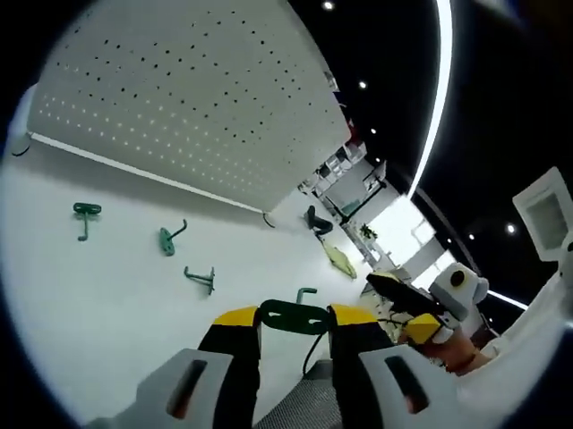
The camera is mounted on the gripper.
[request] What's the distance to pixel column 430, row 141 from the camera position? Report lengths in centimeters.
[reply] 206.8 cm or so.
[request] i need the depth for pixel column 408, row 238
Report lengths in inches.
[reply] Around 197.8 in.
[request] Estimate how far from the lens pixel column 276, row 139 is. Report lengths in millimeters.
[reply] Close to 393 mm.
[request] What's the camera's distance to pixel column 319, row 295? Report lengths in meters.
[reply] The depth is 0.495 m.
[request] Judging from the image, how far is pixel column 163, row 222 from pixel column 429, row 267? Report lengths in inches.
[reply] Approximately 256.5 in.
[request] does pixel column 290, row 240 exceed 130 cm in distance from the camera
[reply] Nope
